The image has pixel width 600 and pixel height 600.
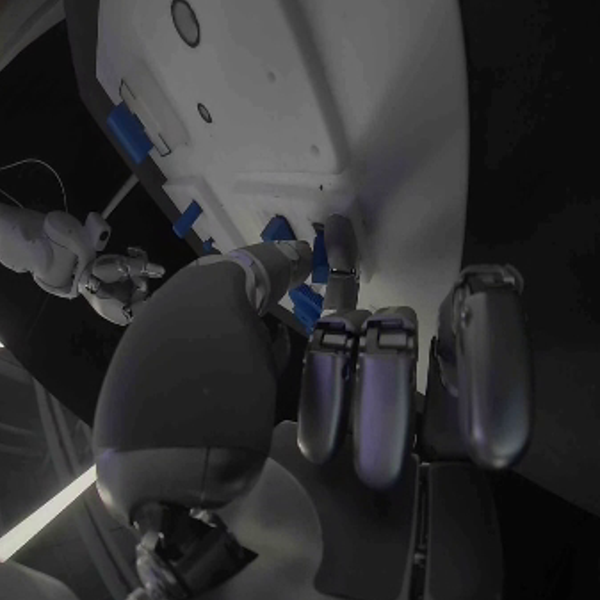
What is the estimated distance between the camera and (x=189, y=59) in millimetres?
93

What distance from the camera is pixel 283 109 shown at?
88 mm

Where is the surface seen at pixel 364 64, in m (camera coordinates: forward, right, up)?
(0.063, 0.022, 0.062)

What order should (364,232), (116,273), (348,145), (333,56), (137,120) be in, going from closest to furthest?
1. (333,56)
2. (348,145)
3. (364,232)
4. (137,120)
5. (116,273)

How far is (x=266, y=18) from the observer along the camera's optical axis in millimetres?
59

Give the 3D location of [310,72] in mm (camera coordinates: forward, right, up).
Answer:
(69, 4, 64)

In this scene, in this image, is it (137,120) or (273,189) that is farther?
(137,120)

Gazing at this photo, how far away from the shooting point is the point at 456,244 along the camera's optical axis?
0.091 metres

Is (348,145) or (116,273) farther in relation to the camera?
(116,273)

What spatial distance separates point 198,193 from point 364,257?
18.2 centimetres

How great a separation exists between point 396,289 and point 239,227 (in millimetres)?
176

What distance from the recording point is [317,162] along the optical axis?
99mm

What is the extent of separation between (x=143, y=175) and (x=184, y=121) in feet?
1.277

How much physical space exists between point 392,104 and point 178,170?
26.6cm

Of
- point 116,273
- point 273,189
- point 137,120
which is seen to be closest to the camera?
point 273,189

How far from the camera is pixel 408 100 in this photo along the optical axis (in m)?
0.063

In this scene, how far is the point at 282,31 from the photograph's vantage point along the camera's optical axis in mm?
60

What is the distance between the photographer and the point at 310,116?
0.082 metres

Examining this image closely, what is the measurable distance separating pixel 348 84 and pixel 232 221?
0.206 metres

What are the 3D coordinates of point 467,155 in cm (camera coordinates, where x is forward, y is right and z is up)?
(6.3, 5.7, 3.8)

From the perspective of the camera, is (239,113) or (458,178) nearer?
(458,178)

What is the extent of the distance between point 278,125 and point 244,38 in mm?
34

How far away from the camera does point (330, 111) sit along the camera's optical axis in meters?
0.081
